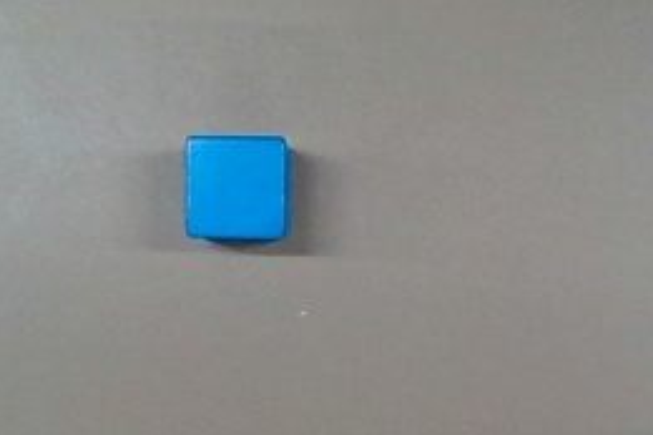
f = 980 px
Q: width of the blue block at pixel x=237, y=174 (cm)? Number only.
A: 4.9
